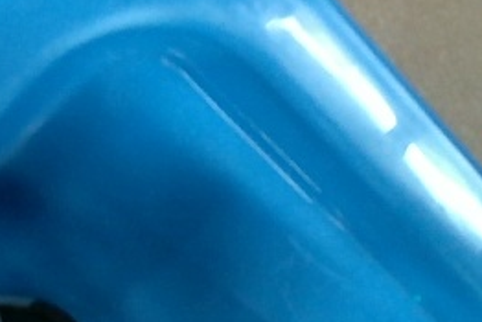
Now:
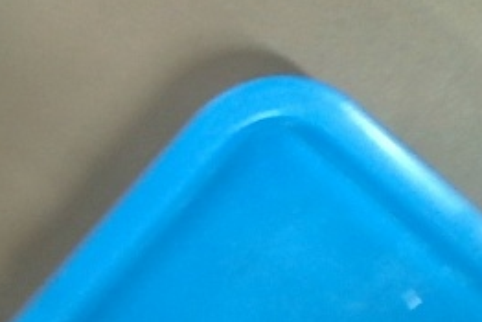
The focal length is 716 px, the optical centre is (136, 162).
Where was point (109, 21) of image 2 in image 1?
out of view
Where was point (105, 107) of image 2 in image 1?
out of view
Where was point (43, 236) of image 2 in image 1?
out of view
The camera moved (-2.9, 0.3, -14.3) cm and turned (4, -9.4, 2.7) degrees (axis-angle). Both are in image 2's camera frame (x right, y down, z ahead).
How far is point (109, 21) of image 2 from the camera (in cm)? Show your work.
Match in image 1: out of view, so can't triangulate
Depth by eye ~ 26.5 cm
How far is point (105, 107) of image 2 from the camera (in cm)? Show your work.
Match in image 1: out of view, so can't triangulate
Depth by eye ~ 27.4 cm
